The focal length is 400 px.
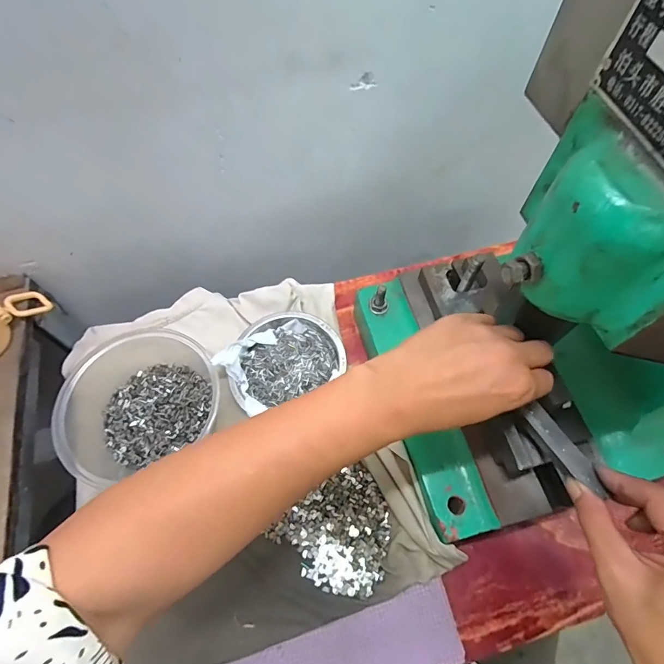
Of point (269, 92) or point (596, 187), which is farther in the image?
point (269, 92)

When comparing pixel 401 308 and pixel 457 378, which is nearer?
pixel 457 378

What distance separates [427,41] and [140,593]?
17.75 inches

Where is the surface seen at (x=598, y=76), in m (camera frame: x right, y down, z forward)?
(0.127, -0.122, 0.191)

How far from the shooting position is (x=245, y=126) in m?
0.38

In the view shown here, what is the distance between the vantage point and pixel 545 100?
0.785 ft

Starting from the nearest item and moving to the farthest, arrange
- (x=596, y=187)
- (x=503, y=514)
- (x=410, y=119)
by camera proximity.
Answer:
(x=596, y=187), (x=503, y=514), (x=410, y=119)

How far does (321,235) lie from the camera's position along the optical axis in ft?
1.90

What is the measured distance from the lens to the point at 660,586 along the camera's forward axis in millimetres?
224

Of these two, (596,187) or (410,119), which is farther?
(410,119)

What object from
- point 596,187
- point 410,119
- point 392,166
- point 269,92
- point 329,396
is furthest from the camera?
point 392,166

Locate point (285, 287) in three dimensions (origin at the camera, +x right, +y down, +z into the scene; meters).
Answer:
(-0.056, -0.053, 0.478)

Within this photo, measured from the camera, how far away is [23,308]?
444 millimetres

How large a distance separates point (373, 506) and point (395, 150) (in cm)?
39.1

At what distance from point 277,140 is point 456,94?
18.5 cm

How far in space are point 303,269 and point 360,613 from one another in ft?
1.45

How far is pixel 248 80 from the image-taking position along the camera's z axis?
34.4 centimetres

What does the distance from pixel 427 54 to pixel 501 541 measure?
457 mm

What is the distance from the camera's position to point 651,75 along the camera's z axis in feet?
0.55

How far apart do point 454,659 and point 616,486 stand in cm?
20.2

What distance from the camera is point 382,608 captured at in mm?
347

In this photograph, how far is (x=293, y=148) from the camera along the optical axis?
1.400 feet

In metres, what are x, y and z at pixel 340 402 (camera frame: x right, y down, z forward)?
(0.005, 0.041, 0.234)
